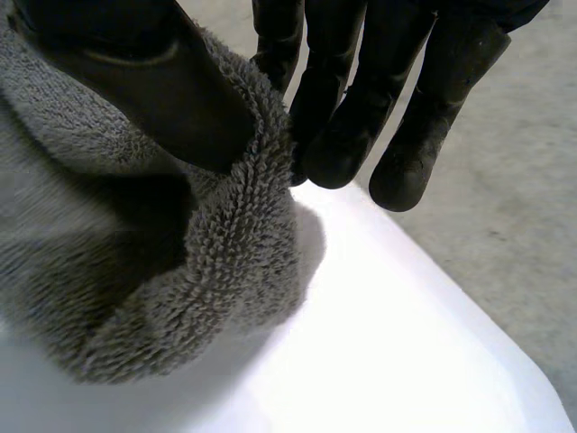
which one is more distant the spot at (196, 382) or the spot at (537, 253)
Return JSON.
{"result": "spot at (537, 253)"}
Depth comparison between the spot at (461, 280) and the spot at (500, 385): which is farther? Return JSON.
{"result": "spot at (461, 280)"}
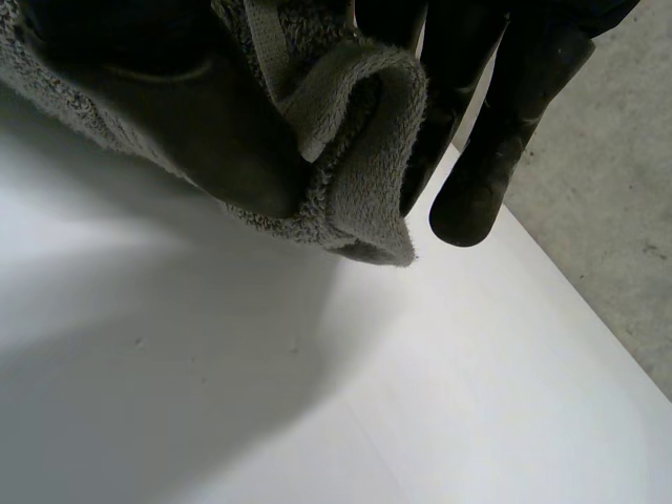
which one is more distant the spot at (455, 268) or the spot at (95, 392)
Return JSON.
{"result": "spot at (455, 268)"}
Depth comparison between the spot at (336, 308) and the spot at (392, 453): which is farther? Return JSON.
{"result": "spot at (336, 308)"}
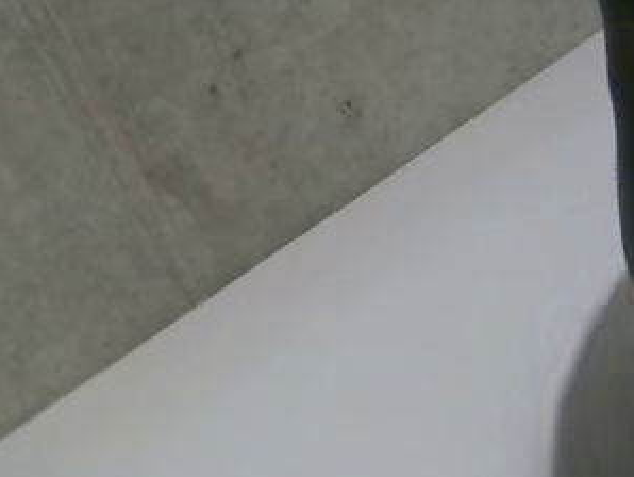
which one is more distant the spot at (167, 360) or the spot at (545, 105)
Return JSON.
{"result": "spot at (545, 105)"}
Depth comparison between the spot at (418, 154) and the spot at (156, 84): which is farther? Return JSON.
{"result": "spot at (418, 154)"}
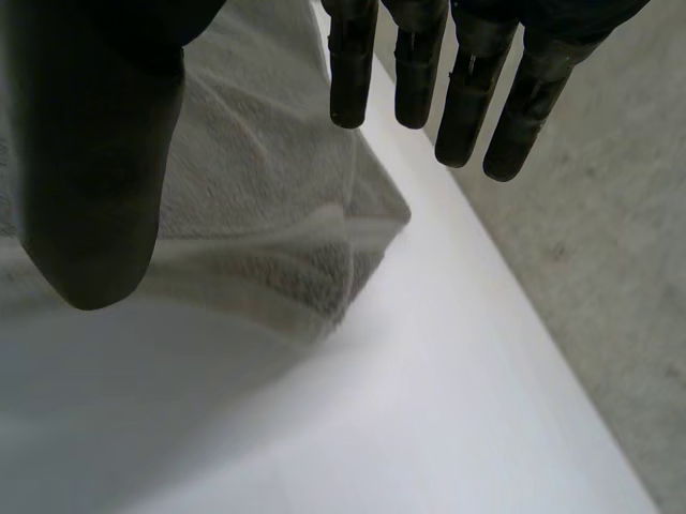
which one is more distant the spot at (152, 419) or the spot at (406, 488)
Return JSON.
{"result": "spot at (406, 488)"}
